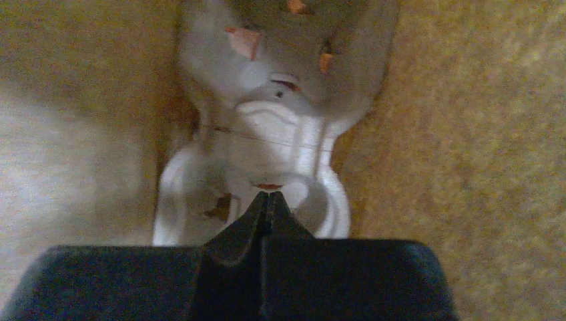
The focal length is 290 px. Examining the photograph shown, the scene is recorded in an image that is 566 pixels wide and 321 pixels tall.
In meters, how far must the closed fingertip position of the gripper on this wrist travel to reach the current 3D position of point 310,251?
0.117

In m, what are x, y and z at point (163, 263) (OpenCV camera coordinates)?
(-0.013, 0.011, 0.032)

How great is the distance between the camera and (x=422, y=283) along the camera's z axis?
1.21 inches

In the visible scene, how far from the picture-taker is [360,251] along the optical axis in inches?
1.32

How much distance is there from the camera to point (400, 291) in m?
0.030

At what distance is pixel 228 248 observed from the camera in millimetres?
77

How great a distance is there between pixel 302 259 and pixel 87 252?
0.081 feet

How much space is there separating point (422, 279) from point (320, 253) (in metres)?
0.011

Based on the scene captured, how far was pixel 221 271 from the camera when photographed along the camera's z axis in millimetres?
43

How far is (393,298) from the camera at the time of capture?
0.098 feet

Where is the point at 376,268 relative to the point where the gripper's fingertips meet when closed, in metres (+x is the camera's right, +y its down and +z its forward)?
(0.018, -0.006, -0.117)

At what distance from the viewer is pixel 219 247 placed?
0.259 feet

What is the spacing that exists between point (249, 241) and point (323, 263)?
0.054 metres

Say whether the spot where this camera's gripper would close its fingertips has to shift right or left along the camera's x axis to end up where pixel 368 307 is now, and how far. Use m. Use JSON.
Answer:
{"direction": "right", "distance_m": 0.016}

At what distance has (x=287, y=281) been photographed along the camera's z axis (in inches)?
1.22

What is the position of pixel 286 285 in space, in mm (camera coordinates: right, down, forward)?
(0, 13, 31)

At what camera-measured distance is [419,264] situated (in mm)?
32

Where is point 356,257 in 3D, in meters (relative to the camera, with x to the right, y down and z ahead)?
(0.008, 0.011, 0.033)
